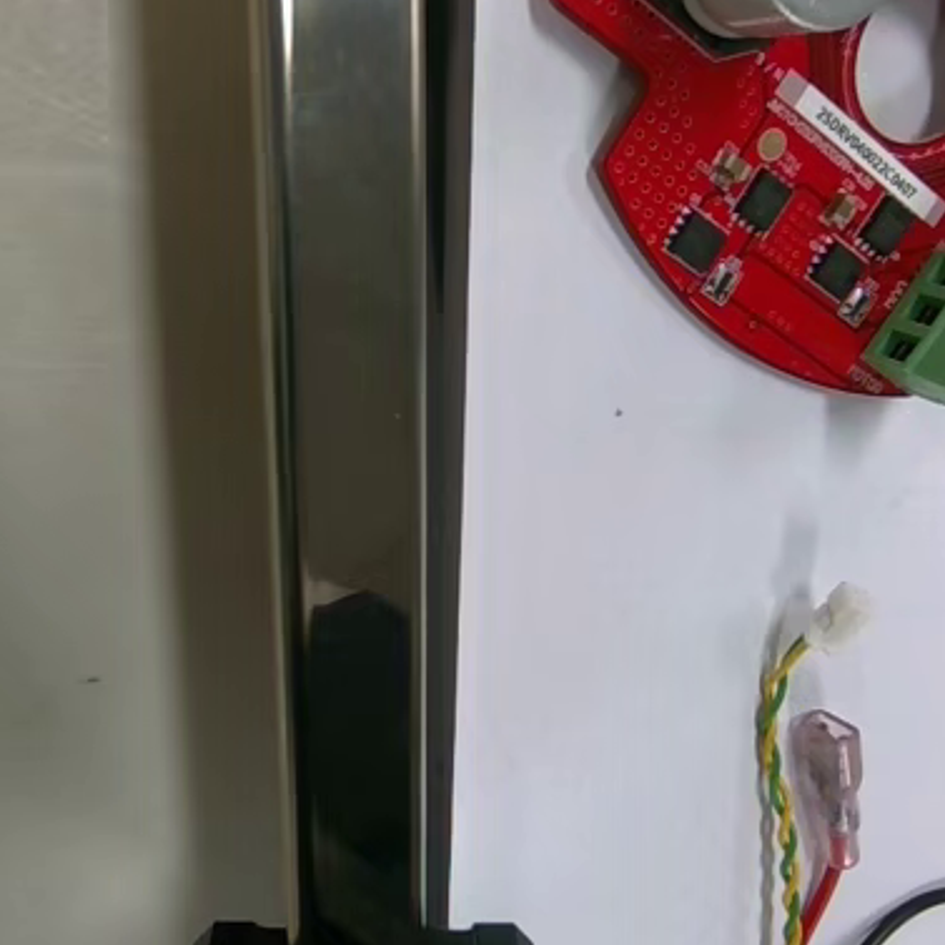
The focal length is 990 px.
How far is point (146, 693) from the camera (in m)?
0.106
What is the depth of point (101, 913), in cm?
11.0
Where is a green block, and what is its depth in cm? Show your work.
Position in the image: (941, 337)
Opposite edges: (927, 266), (927, 397)
Span in pixels = 397 − 266 = 131 px
Real span ≈ 1.7 cm
Distance from the camera = focal length × real span / span in pixels = 990 × 1.7 / 131 = 12.8 cm
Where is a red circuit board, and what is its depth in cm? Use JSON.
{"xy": [670, 154], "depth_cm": 11.1}
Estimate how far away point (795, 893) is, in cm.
14.8
